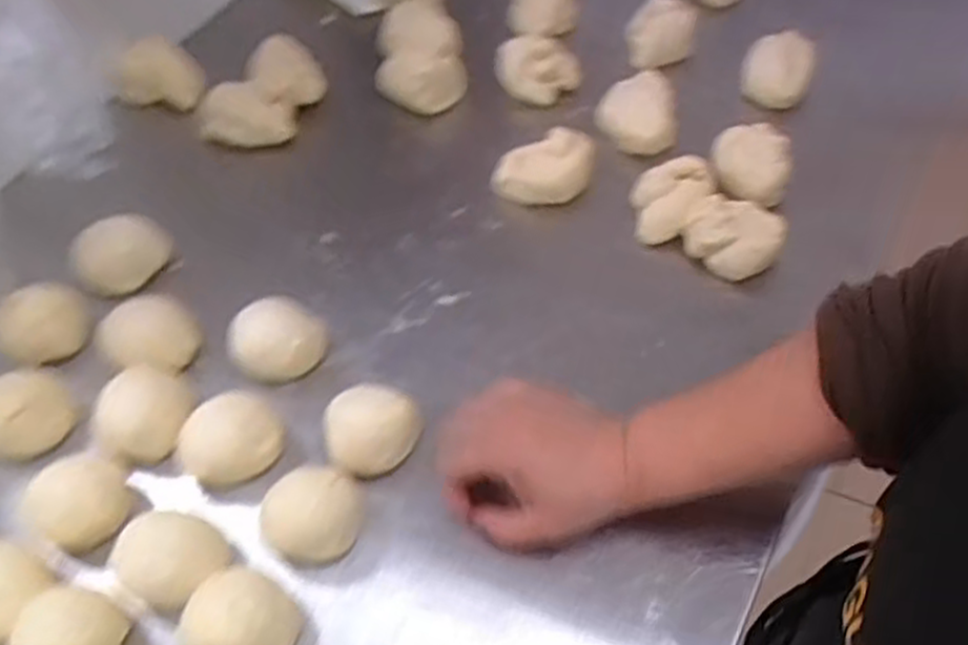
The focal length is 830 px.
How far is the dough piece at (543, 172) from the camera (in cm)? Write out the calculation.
Opposite edges: (492, 190), (593, 140)
Physical size ≈ 9.0 cm
Apparent size = √((593 - 492)² + (190 - 140)²) = 113 px
Depth = focal length × physical size / apparent size = 830 × 9.0 / 113 = 66.1 cm
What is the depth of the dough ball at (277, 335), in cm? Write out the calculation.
Opposite edges: (227, 340), (328, 340)
Physical size ≈ 7.0 cm
Apparent size = 328 - 227 = 101 px
Depth = focal length × physical size / apparent size = 830 × 7.0 / 101 = 57.5 cm
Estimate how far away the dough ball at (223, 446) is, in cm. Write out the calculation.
Opposite edges: (176, 440), (284, 440)
Physical size ≈ 7.1 cm
Apparent size = 284 - 176 = 108 px
Depth = focal length × physical size / apparent size = 830 × 7.1 / 108 = 54.6 cm
